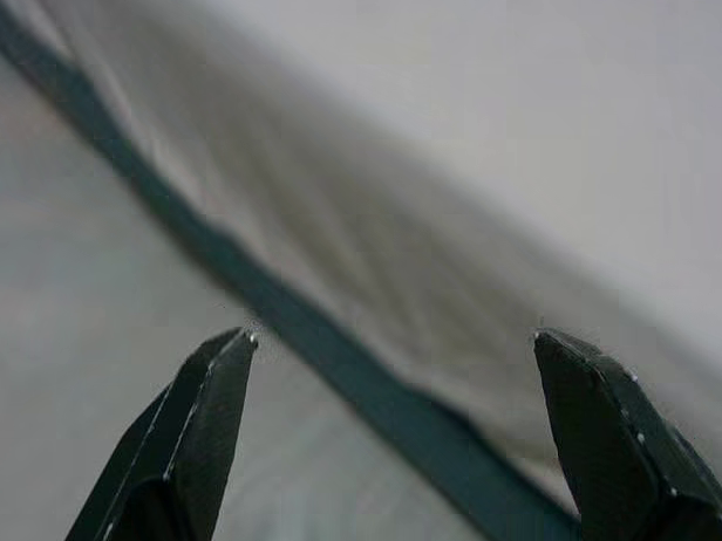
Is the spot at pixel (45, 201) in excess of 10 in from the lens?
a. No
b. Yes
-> b
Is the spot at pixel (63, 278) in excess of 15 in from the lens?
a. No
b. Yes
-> b
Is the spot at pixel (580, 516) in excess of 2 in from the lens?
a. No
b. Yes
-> b
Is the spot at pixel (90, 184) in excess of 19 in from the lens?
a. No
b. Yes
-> b
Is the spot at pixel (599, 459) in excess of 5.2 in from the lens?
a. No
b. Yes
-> a
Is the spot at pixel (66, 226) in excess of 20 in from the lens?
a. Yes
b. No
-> a
